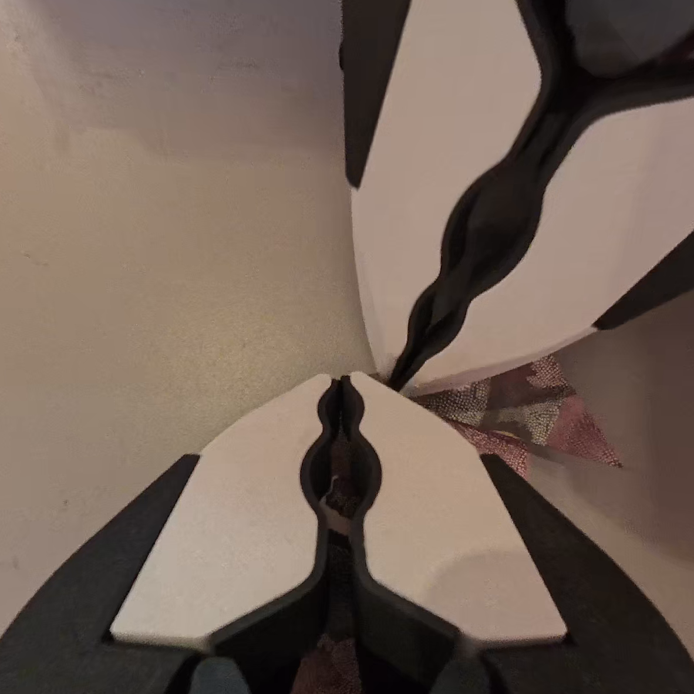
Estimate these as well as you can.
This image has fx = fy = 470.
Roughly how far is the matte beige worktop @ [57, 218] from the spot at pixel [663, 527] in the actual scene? Approx. 0.216 meters.
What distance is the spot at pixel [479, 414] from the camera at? Approx. 0.142 meters.
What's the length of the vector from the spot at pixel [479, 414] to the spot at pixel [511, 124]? Approx. 0.079 meters.
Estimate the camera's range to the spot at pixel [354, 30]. Approx. 0.095 meters.
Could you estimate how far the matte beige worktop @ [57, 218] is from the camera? Approx. 0.171 meters.
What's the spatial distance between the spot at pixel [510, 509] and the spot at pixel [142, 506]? Approx. 0.065 meters.
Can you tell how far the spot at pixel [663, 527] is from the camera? Approx. 0.128 meters.
